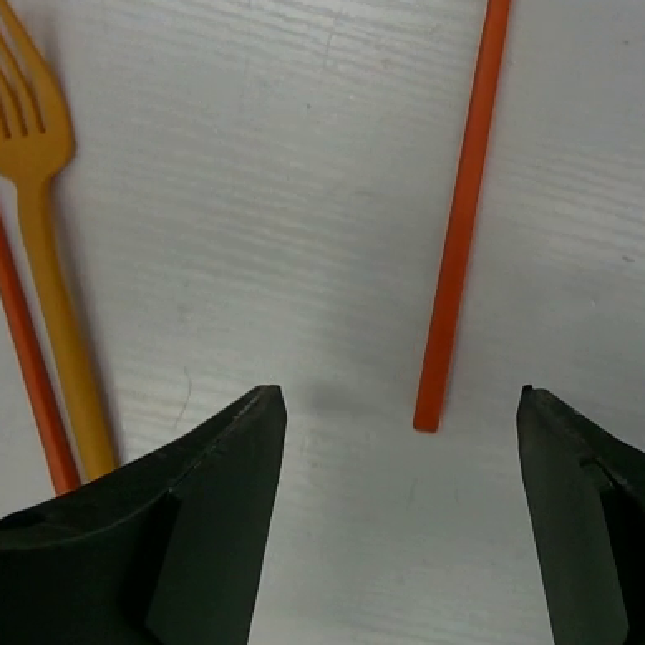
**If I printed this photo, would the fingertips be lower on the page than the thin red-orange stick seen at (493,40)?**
yep

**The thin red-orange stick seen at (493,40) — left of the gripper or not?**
nope

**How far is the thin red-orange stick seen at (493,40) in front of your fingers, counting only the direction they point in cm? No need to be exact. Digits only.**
7

